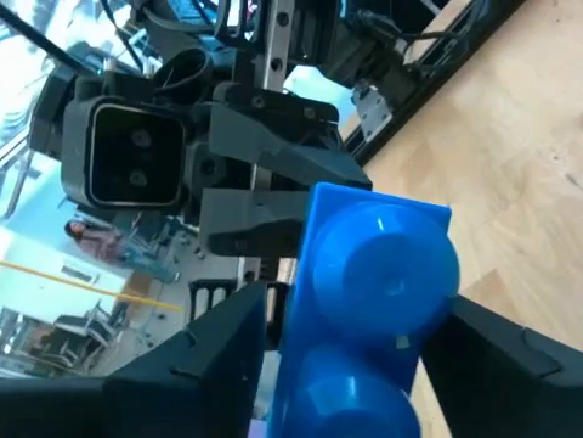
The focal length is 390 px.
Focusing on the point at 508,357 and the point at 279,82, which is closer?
the point at 508,357

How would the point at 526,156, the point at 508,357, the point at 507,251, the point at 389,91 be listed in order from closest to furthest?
the point at 508,357 < the point at 507,251 < the point at 526,156 < the point at 389,91

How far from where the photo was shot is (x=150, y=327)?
5.041 meters

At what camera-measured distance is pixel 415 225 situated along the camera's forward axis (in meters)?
0.072

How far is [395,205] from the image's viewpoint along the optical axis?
0.247ft

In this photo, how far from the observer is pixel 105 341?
4837mm

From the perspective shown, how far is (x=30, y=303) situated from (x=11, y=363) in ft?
2.194

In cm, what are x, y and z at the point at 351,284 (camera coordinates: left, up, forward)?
(-1.1, -1.2, 7.1)

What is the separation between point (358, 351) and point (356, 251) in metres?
0.023

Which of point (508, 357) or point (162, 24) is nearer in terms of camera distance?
point (508, 357)

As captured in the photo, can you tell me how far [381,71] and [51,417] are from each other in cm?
52.7

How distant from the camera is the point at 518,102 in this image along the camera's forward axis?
36.7 centimetres

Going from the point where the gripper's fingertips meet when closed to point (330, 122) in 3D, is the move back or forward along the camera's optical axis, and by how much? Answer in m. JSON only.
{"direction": "forward", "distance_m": 0.077}

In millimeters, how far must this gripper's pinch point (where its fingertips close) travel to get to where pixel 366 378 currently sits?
39

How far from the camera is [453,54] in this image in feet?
1.552

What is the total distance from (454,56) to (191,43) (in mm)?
333

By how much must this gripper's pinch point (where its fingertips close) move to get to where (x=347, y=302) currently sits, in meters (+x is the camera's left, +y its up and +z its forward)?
(0.002, 0.005, -0.038)

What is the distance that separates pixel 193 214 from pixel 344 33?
1.200ft

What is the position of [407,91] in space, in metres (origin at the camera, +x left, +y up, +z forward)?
(-0.151, 0.165, 0.508)

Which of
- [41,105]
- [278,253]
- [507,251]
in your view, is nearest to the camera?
[278,253]

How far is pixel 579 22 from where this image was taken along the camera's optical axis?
0.349 m

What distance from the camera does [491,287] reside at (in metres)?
0.294

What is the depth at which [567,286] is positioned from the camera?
9.70 inches

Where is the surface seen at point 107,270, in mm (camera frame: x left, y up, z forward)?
(2310, -650, 4964)

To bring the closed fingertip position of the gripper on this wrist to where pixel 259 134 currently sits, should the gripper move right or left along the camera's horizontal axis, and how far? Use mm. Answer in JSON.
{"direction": "left", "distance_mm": 25}

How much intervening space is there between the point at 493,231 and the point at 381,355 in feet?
0.918

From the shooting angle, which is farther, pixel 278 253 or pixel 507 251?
pixel 507 251
